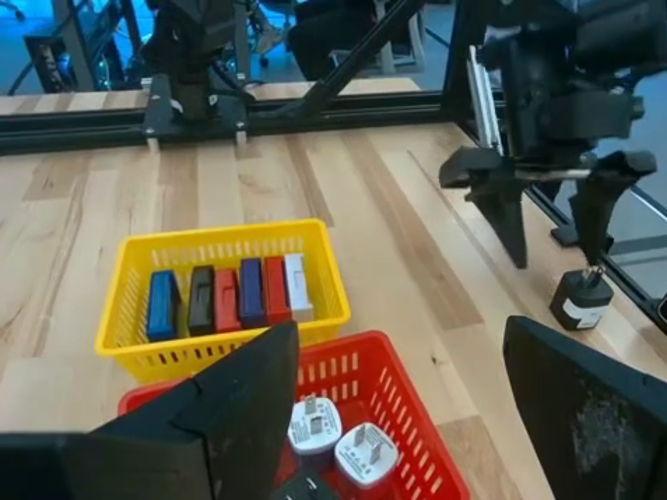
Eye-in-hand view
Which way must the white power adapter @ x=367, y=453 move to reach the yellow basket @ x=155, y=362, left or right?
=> Left.
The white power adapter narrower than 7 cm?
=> Yes.
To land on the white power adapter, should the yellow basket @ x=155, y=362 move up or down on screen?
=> Down.
